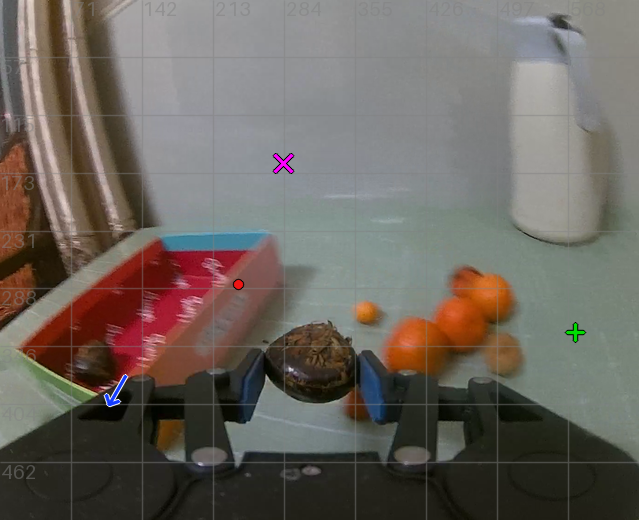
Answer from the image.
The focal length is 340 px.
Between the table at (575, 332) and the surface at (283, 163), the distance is 501 mm.
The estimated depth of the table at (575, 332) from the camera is 218 mm.
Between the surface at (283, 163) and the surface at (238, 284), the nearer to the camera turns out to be the surface at (238, 284).
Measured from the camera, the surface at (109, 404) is 70 mm away.
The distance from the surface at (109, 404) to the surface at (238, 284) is 221 mm.
